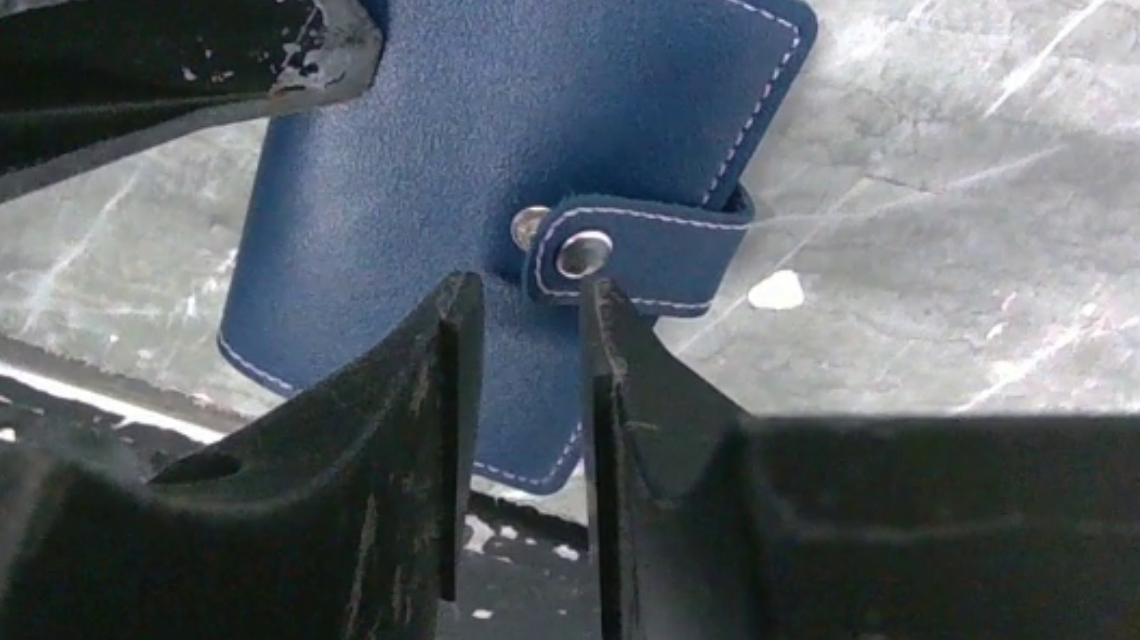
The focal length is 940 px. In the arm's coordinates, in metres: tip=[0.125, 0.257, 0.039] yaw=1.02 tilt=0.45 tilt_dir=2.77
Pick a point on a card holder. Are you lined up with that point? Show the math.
Card holder: pixel (533, 156)
Spot straight below the gripper: (532, 291)
Offset right in the image ≈ 0.000 m
Offset up in the image ≈ 0.020 m
Image right, in the arm's axes = (cos(yaw), sin(yaw)) = (cos(1.02), sin(1.02)) = (0.523, 0.852)
Image up, in the arm's axes = (-sin(yaw), cos(yaw)) = (-0.852, 0.523)
Move = offset right · image right + offset up · image up = 0.000 · (0.523, 0.852) + 0.020 · (-0.852, 0.523) = (-0.017, 0.010) m
Target = tip + move = (0.125, 0.257) + (-0.017, 0.010) = (0.108, 0.267) m
Length of the move = √((-0.017)² + 0.010²) = 0.01972 m
Lined up (within 0.02 m)? 0.01972 < 0.02, so yes
